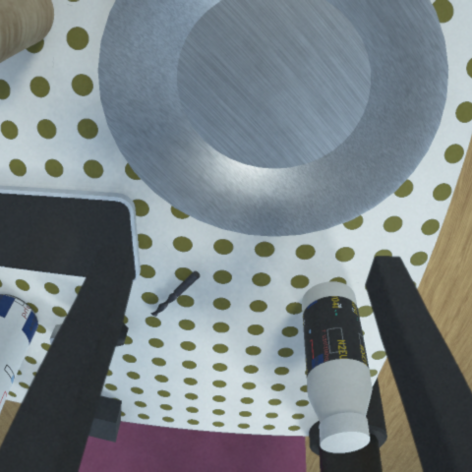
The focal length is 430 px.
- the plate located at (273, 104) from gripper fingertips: 5.2 inches.
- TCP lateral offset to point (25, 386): 9.7 inches to the left.
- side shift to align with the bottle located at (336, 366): 2.3 inches to the right.
